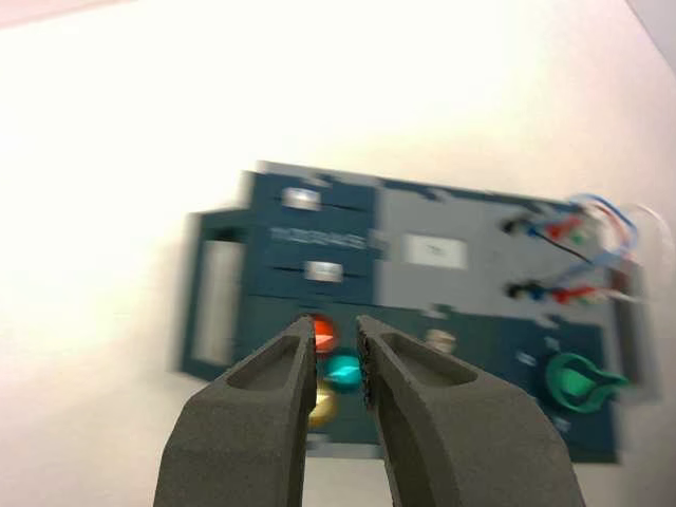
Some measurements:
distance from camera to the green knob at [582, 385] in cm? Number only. 34.2
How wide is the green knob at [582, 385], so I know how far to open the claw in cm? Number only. 5.0
